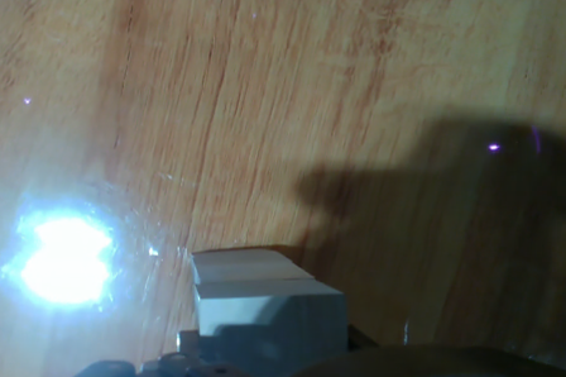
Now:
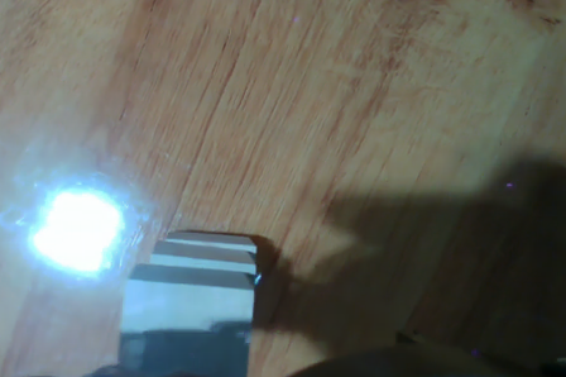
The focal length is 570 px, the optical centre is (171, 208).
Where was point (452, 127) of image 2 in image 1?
[455, 100]
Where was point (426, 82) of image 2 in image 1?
[421, 60]
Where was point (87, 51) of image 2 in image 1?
[69, 82]
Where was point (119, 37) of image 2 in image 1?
[100, 62]
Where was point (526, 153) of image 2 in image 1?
[532, 115]
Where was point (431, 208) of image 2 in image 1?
[448, 186]
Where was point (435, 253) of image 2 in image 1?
[459, 232]
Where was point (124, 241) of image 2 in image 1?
[139, 272]
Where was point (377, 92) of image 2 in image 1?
[373, 78]
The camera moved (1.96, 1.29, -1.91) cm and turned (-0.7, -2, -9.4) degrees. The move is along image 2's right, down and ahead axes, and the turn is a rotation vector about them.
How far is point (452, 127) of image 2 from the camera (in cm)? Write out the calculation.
Match in image 1: (455, 100)
Lens distortion: small
Without the rotation = (455, 100) rotated by (0.7, 2, 9.4) degrees = (496, 141)
Disparity in x = 496 - 452 = 44 px
Pixels from centre = 496 - 171 = 325 px
Depth = (focal length * move right - pixels from centre * move ahead) / disparity = (570 * 1.96 - 325 * (-1.91)) / 44 = (1117.2 - (-620.75)) / 44 = 1737.95 / 44 = 39.5 cm
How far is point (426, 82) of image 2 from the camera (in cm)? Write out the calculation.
Match in image 1: (421, 60)
Lens distortion: small
Without the rotation = (421, 60) rotated by (0.7, 2, 9.4) degrees = (468, 95)
Disparity in x = 468 - 426 = 42 px
Pixels from centre = 468 - 171 = 297 px
Depth = (focal length * move right - pixels from centre * move ahead) / disparity = (570 * 1.96 - 297 * (-1.91)) / 42 = (1117.2 - (-567.27)) / 42 = 1684.47 / 42 = 40.1 cm
